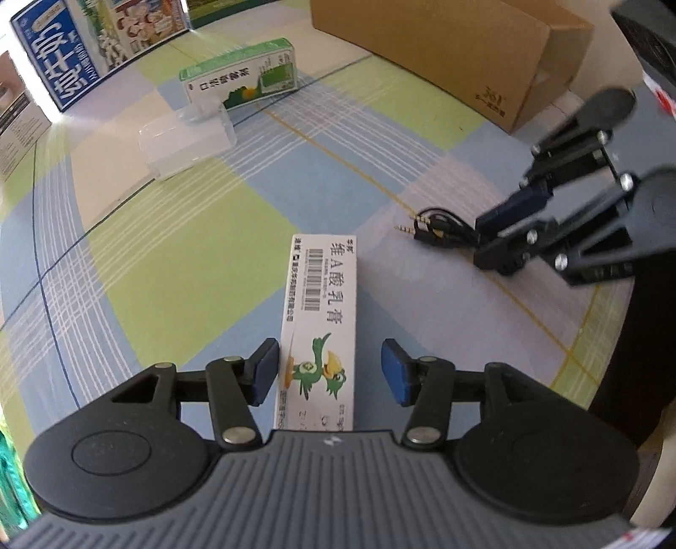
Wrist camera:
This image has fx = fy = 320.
Q1. What's the camera's distance to the long white ointment box near (320, 320)?
A: 147 millimeters
B: 71 millimeters
A1. A: 147 millimeters

Q2. Tell me: the spot at pixel (334, 72) or the green-and-white medicine box near (240, 78), which is nearer the camera?
A: the spot at pixel (334, 72)
B: the green-and-white medicine box near (240, 78)
A2. B: the green-and-white medicine box near (240, 78)

Q3. How far away does the spot at pixel (400, 251) sit from the point where this was shot?
A: 206 millimeters
B: 130 millimeters
C: 326 millimeters
D: 82 millimeters
A3. A: 206 millimeters

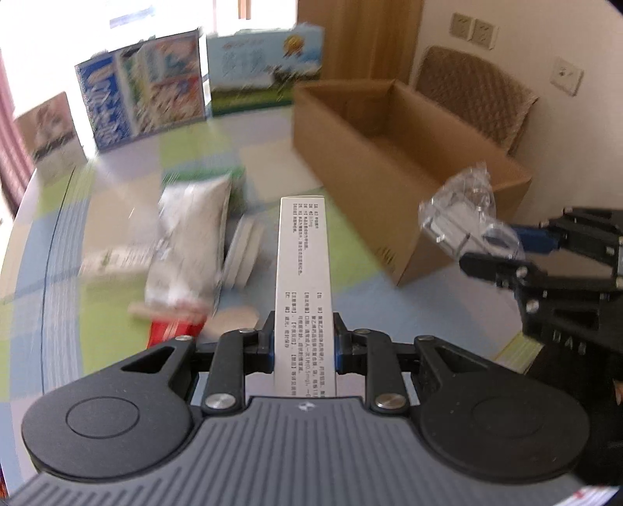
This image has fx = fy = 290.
Q4. What's the camera's distance to the table near (117, 343)?
A: 257 millimeters
B: 61 millimeters
C: 126 millimeters
A4. A: 257 millimeters

Q5. Tell me: the medicine box near (305, 280) or the foil pouch near (191, 241), which is nearer the camera?
A: the foil pouch
B: the medicine box
A5. B: the medicine box

Q6. How far away does the spot at pixel (208, 262) sit from the point where this was shot?
A: 297 millimeters
B: 618 millimeters
A6. A: 297 millimeters

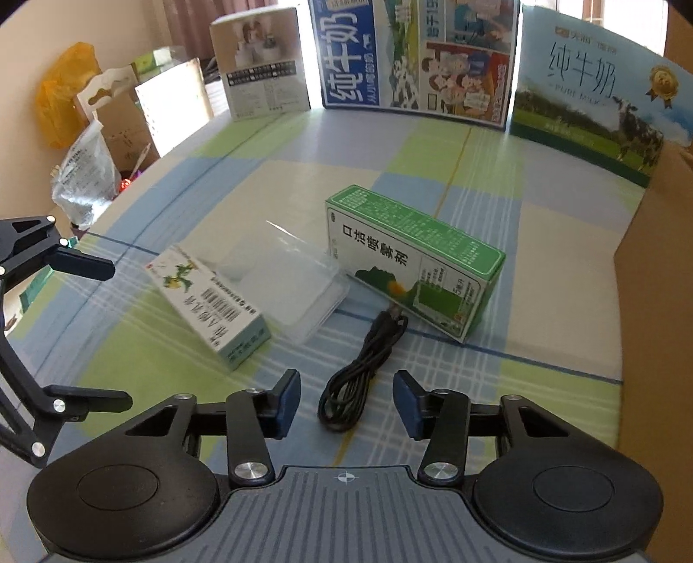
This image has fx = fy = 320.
Q7. What's the camera's distance to the desk near (541, 277)?
A: 305 millimeters
B: 215 millimeters
C: 152 millimeters
D: 431 millimeters
A7. B: 215 millimeters

Q8. Tell me: the green box near (414, 260) or the spot at pixel (271, 229), which is nearer the camera?
A: the green box near (414, 260)
B: the spot at pixel (271, 229)
A8. A: the green box near (414, 260)

Q9. How far away does the spot at pixel (393, 214) sit from the point where this was shot?
A: 184 millimeters
B: 315 millimeters
A9. A: 184 millimeters

